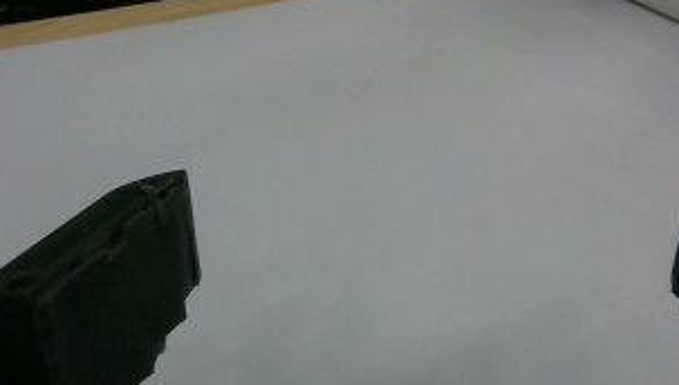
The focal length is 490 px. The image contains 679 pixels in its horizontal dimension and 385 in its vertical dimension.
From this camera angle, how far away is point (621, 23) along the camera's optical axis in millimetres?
376

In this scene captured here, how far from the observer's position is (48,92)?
30.9 cm

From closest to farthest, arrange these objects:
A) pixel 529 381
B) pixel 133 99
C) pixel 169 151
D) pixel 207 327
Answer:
pixel 529 381
pixel 207 327
pixel 169 151
pixel 133 99

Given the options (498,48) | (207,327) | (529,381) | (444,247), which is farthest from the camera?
(498,48)

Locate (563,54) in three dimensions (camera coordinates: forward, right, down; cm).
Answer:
(33.7, 16.4, -10.1)

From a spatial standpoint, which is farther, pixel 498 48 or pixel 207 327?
pixel 498 48

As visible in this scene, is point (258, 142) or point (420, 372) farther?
point (258, 142)

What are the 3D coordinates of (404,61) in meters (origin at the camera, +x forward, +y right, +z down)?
(0.332, 0.046, -0.091)

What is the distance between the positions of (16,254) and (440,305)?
6.91 inches

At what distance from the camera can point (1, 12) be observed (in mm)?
1699

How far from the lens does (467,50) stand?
1.130 ft

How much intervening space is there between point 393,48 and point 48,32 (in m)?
0.28

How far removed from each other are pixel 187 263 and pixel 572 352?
14.7cm

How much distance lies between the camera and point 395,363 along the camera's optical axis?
17.3cm

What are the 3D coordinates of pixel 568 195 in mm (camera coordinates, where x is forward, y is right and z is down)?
(231, 114, 2)

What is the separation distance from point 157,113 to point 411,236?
168mm

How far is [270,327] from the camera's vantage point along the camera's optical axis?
0.19 m

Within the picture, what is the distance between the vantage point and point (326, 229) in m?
0.22

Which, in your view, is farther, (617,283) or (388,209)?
(388,209)

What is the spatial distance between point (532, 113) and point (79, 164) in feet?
0.82

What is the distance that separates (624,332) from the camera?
177 mm

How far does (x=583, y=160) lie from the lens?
252 mm

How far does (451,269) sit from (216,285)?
9.6 centimetres
